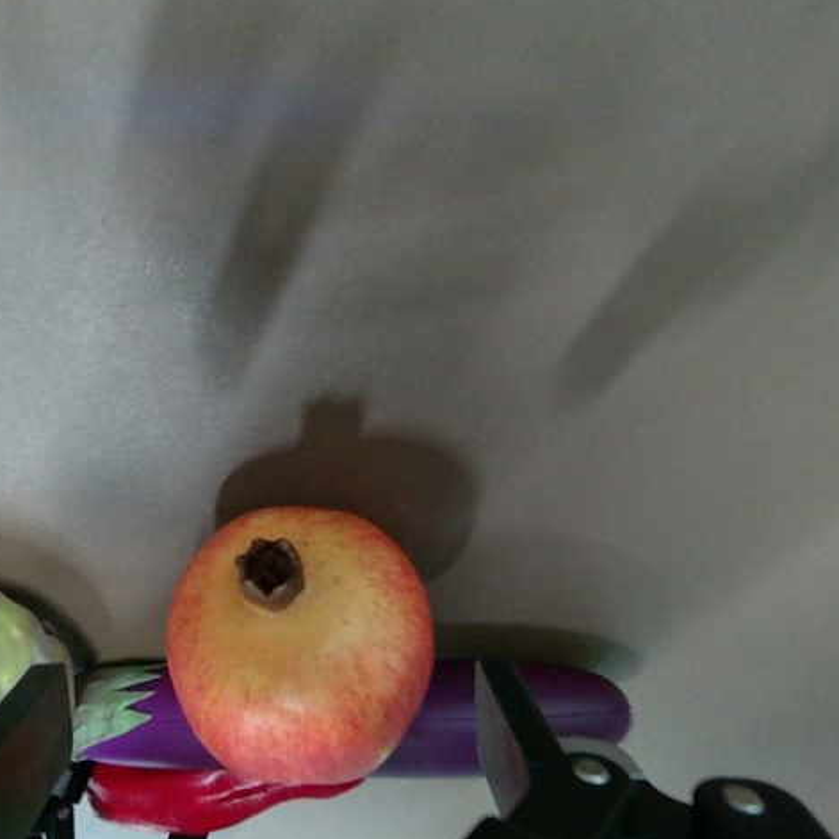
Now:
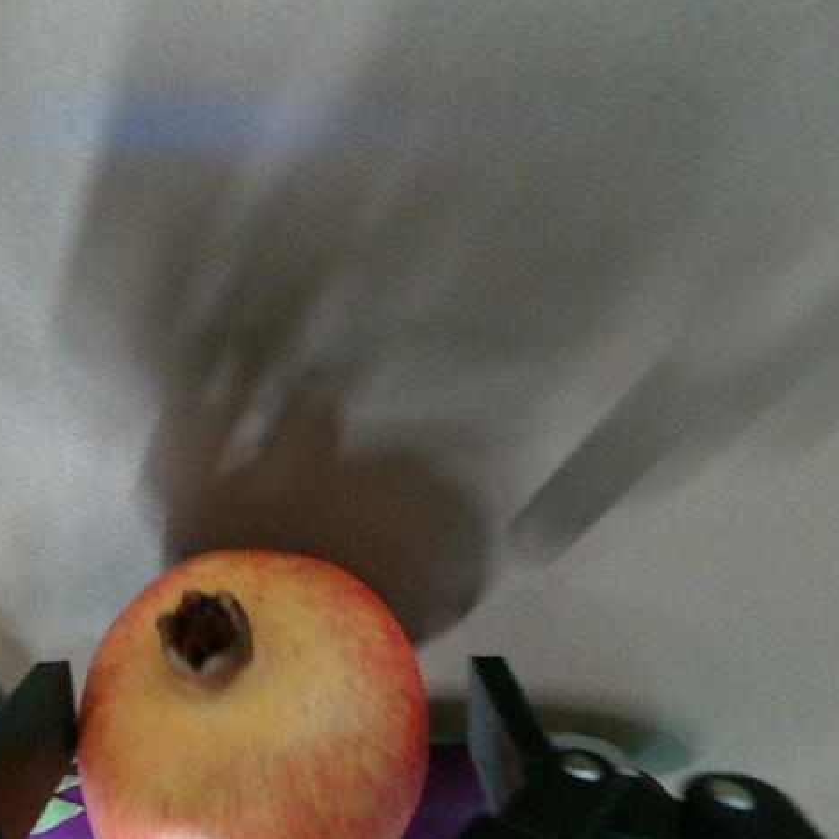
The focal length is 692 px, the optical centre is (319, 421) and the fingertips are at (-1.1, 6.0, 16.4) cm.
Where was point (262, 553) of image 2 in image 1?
[303, 508]
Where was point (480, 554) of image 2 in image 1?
[472, 506]
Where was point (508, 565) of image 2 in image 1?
[495, 514]
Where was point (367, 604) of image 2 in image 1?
[386, 546]
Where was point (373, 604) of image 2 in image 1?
[390, 546]
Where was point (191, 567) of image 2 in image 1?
[248, 520]
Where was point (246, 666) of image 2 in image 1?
[301, 592]
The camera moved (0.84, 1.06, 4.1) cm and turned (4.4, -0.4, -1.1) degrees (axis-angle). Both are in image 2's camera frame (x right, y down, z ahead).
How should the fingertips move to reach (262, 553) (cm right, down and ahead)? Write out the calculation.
In image 1: (303, 508)
Lens distortion: small
Without the rotation = (303, 508) rotated by (-4.4, 0.4, 1.1) degrees = (305, 562)
Disparity in x = 305 - 262 = 43 px
Pixels from centre = 305 - 319 = -14 px
Depth = (focal length × move right - pixels from centre × move ahead) / disparity = (692 × 0.84 - (-14) × 4.1) / 43 = (581.28 - (-57.4)) / 43 = 638.68 / 43 = 14.9 cm
Right of the camera = (x - centre x) × depth / focal length = (262 - 319) × 14.9 / 692 = -1.2 cm
Down from the camera = (y - centre y) × depth / focal length = (553 - 421) × 14.9 / 692 = 2.8 cm
Offset = (right, down, depth) - fingertips = (-1.2, 2.8, 14.9) - (-1.1, 6.0, 16.4) = (-0.1, -3.2, -1.5) cm
Between the fingers? no
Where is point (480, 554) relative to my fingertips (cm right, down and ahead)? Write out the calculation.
In image 1: (472, 506)
Lens distortion: small, but the shift is too small to rely on once the turn is undone
Estimated depth ≈ 16.4 cm
Right of the camera = (x - centre x) × depth / focal length = (480 - 319) × 16.4 / 692 = 3.8 cm
Down from the camera = (y - centre y) × depth / focal length = (554 - 421) × 16.4 / 692 = 3.2 cm
Offset = (right, down, depth) - fingertips = (3.8, 3.2, 16.4) - (-1.1, 6.0, 16.4) = (4.9, -2.8, 0.0) cm
Between the fingers? no
